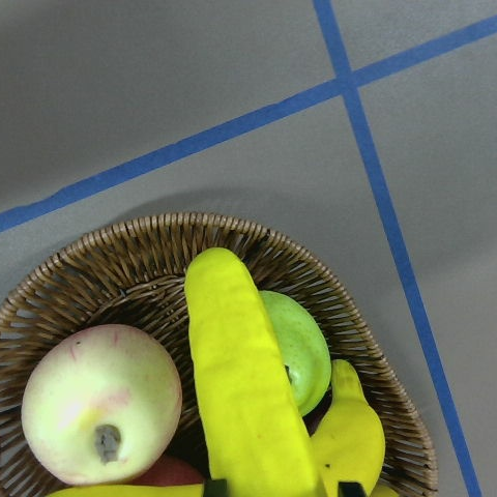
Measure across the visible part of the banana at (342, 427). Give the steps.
True span ~ 3.6 cm
Edge pixels: (317, 429), (381, 425)
Apparent span = sqrt((381 - 317)**2 + (429 - 425)**2) = 64 px
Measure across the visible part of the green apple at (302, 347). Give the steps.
True span ~ 6.0 cm
Edge pixels: (285, 295), (320, 400)
Apparent span = sqrt((320 - 285)**2 + (400 - 295)**2) = 111 px
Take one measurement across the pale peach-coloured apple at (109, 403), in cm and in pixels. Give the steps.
True span ~ 8.0 cm
Edge pixels: (21, 411), (181, 397)
Apparent span = sqrt((181 - 21)**2 + (411 - 397)**2) = 161 px
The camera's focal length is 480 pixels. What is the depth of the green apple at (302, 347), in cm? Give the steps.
Depth = focal length * true span / apparent span = 480 * 6.0 / 111 = 25.9 cm
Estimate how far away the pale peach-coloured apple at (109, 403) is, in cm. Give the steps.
Depth = focal length * true span / apparent span = 480 * 8.0 / 161 = 23.9 cm
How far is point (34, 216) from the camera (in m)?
0.279
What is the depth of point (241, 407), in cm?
17.7
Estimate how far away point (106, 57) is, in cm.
26.6
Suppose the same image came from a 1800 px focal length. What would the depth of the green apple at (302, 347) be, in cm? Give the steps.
Depth = focal length * true span / apparent span = 1800 * 6.0 / 111 = 97.3 cm
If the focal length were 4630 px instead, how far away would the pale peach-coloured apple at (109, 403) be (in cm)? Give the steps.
Depth = focal length * true span / apparent span = 4630 * 8.0 / 161 = 230.1 cm
